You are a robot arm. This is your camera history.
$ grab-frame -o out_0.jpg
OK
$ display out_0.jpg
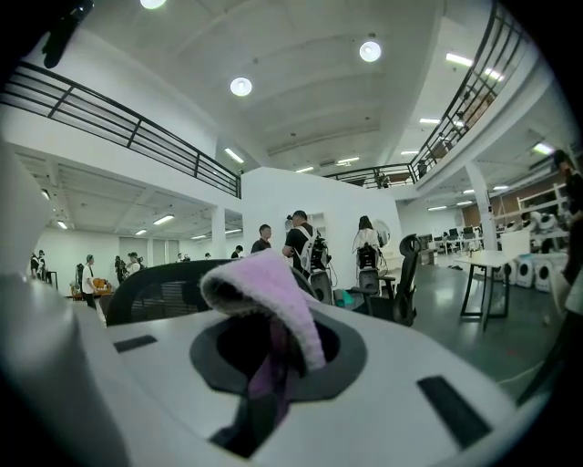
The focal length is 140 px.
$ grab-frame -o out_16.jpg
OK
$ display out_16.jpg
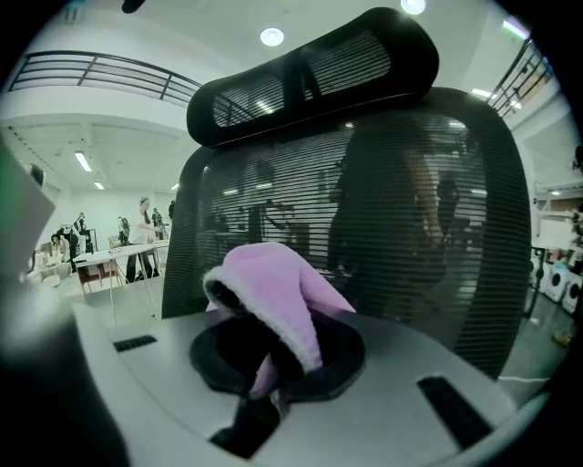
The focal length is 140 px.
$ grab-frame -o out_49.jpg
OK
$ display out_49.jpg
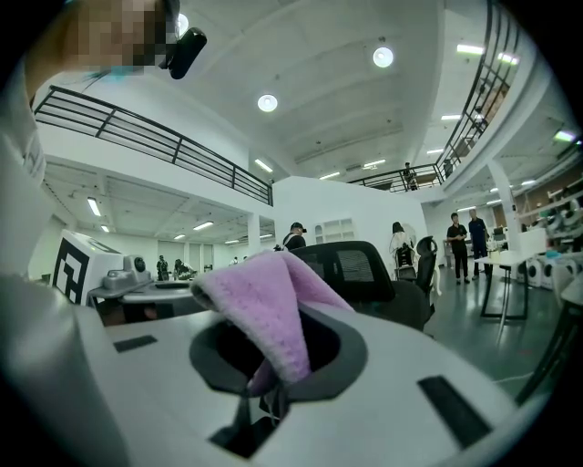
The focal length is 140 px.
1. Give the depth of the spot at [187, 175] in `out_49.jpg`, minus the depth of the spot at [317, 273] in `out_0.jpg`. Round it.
0.5 m.
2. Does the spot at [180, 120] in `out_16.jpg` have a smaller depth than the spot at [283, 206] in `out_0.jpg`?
Yes.
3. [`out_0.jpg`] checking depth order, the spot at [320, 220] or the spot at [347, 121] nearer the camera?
The spot at [320, 220].
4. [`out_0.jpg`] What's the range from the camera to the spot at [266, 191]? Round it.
3.5 m.
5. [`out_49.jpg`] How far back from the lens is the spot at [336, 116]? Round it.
4.0 m.
